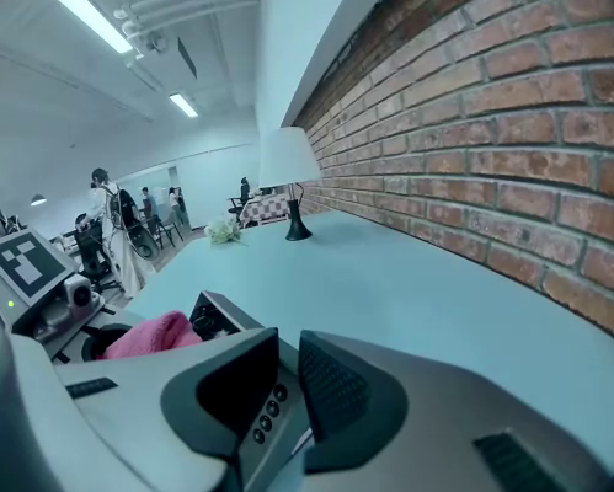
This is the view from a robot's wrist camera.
(1) Need the farther of pixel x=320, y=183 and the cloth near x=153, y=335 from the camera.
Solution: pixel x=320, y=183
